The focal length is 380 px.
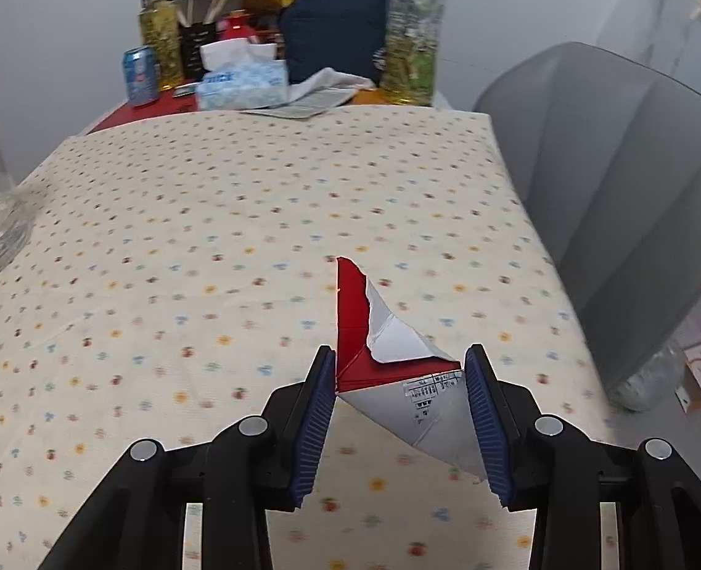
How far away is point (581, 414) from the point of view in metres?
0.187

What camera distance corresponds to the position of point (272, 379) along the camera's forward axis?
0.213 metres

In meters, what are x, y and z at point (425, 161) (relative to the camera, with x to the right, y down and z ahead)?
(0.081, -0.137, 0.398)

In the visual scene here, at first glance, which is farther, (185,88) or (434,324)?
(185,88)

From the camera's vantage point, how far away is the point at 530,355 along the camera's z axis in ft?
0.720

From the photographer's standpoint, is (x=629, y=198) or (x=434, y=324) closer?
(x=434, y=324)

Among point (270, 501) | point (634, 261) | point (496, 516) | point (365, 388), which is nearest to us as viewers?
point (270, 501)

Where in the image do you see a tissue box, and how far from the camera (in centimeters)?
(242, 87), 48.3 centimeters

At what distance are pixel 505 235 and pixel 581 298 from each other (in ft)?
1.124

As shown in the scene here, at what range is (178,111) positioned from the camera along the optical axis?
0.551 metres

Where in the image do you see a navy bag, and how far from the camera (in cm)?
(335, 32), 52.5 cm

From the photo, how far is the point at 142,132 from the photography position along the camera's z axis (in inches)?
18.90

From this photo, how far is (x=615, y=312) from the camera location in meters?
0.455

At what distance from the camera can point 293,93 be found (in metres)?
0.548

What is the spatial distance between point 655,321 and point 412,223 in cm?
35.5

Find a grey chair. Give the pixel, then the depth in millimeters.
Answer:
[634, 186], 425 millimeters

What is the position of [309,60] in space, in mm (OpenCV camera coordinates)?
(-80, -374, 556)

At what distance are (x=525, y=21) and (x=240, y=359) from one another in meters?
1.040

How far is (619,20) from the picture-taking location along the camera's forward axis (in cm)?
66.4

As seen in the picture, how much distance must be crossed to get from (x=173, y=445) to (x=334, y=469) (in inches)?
3.54
